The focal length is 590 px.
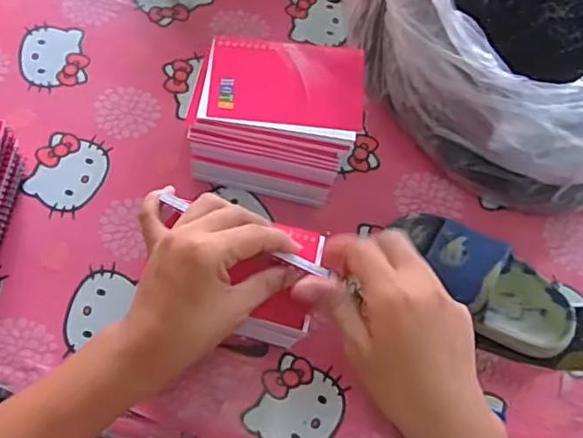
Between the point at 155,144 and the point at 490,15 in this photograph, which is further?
the point at 155,144

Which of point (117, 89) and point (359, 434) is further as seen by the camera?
point (117, 89)

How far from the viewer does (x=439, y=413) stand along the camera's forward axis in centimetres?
32.5

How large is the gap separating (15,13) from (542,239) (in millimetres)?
605

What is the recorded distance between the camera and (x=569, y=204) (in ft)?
1.961

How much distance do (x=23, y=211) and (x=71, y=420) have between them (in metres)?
0.271

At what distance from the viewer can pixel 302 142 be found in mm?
501

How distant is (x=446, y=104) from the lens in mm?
537

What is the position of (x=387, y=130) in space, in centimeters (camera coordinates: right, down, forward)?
(9.7, -9.4, 63.1)

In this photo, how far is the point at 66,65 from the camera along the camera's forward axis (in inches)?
23.90

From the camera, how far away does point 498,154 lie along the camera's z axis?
546 mm

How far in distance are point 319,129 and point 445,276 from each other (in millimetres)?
169

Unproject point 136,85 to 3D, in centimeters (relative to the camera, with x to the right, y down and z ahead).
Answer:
(-16.7, -14.3, 61.1)

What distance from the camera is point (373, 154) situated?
62.0 cm

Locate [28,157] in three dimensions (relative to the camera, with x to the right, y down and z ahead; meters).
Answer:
(-0.260, -0.060, 0.554)

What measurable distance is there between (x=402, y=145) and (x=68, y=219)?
343 millimetres

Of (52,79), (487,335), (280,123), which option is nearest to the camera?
(280,123)

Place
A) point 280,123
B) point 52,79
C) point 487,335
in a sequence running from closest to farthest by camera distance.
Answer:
point 280,123 < point 487,335 < point 52,79

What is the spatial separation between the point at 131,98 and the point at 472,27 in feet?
1.098

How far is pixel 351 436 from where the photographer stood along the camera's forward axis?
514 mm

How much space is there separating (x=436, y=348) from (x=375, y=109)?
35.5 centimetres

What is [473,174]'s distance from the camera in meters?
0.589

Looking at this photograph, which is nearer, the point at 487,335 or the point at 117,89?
the point at 487,335
